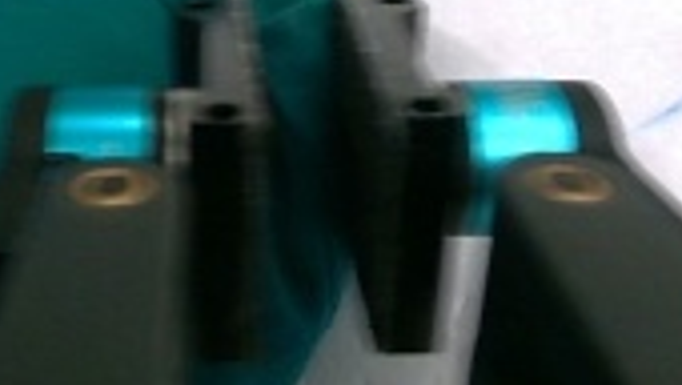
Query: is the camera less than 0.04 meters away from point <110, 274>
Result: No.
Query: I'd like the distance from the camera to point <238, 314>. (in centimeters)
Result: 8.7 centimeters.
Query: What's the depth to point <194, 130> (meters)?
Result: 0.082 meters.
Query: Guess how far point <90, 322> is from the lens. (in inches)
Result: 2.3 inches.
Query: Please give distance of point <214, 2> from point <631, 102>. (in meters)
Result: 0.054 meters.
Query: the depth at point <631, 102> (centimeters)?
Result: 11.4 centimeters.
